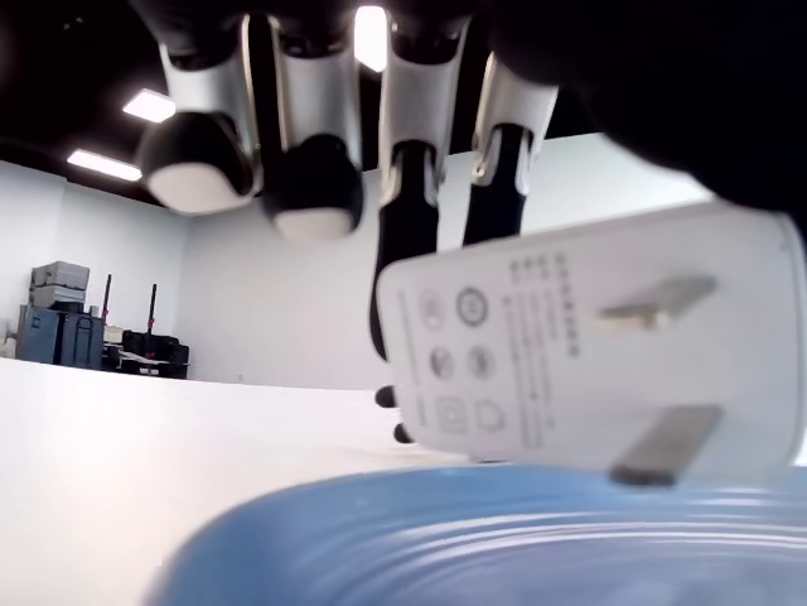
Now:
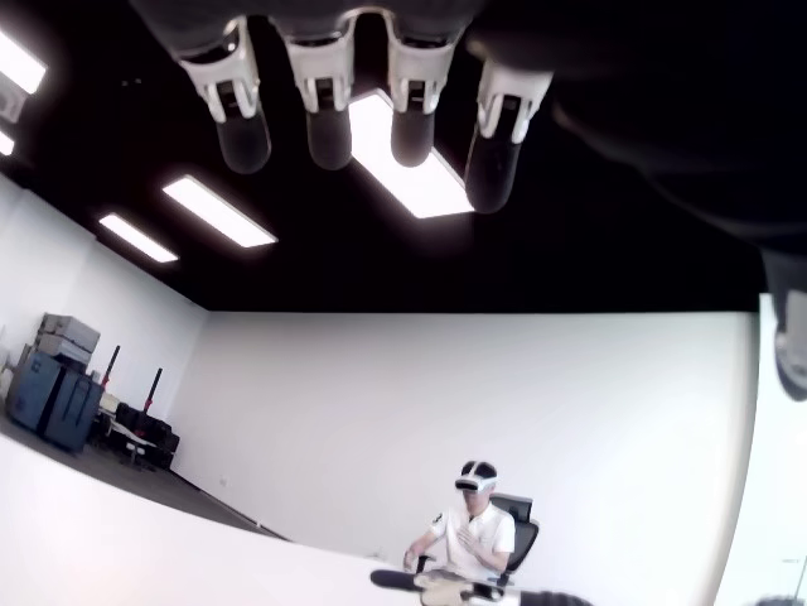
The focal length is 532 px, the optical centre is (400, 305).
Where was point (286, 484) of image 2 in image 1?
[301, 364]
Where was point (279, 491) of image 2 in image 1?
[295, 374]
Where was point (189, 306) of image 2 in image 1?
[170, 215]
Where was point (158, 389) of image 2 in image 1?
[157, 305]
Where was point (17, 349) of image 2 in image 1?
[13, 314]
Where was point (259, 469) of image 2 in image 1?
[271, 356]
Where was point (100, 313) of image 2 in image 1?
[85, 249]
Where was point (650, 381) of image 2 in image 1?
[638, 201]
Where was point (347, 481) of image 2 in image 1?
[359, 348]
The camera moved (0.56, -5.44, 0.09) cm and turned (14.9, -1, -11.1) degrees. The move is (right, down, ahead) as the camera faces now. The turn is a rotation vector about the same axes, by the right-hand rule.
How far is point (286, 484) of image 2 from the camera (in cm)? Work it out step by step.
Match in image 1: (301, 364)
Lens distortion: too large to triangulate
Depth by eye ≈ 492.9 cm
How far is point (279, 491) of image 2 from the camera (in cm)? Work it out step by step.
Match in image 1: (295, 374)
Lens distortion: too large to triangulate
Depth by eye ≈ 491.9 cm
